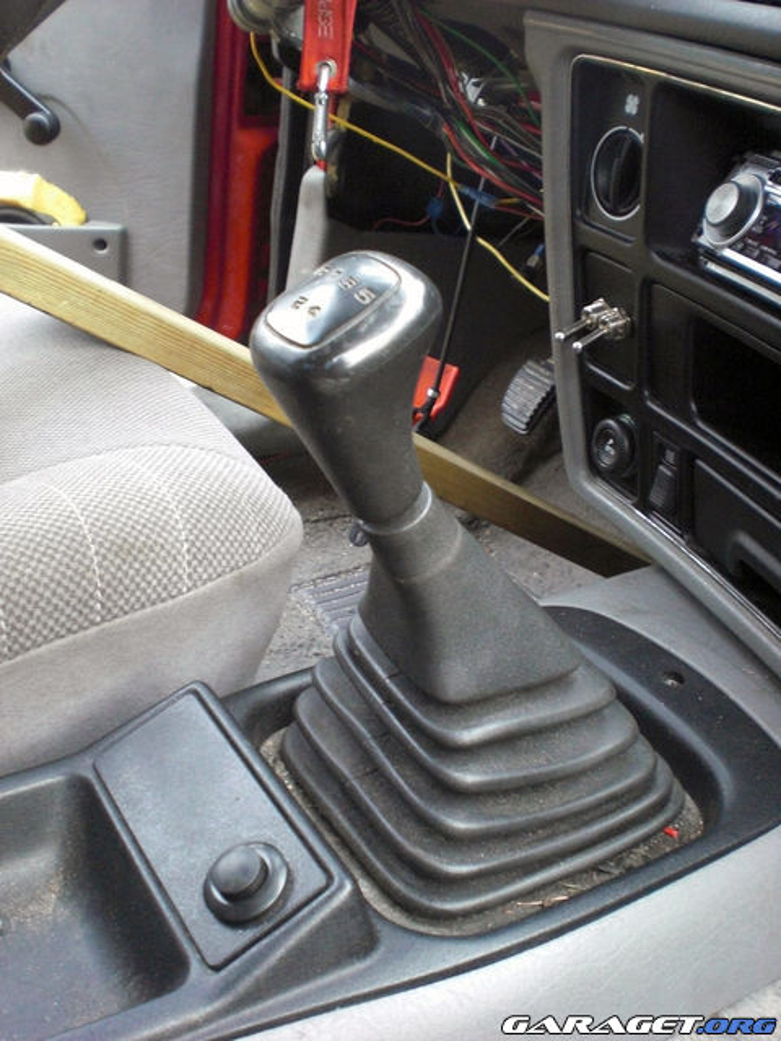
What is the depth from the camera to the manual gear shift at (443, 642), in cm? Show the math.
Opposite edges: (266, 307), (549, 885)
Real size parallel to the image plane ≈ 25.8 cm
Size in pixels = √((549 − 266)² + (885 − 307)²) = 644 px
Focal length ≈ 1140 px
Distance = focal length × real size ÷ size in pixels = 1140 × 25.8 ÷ 644 = 45.7 cm
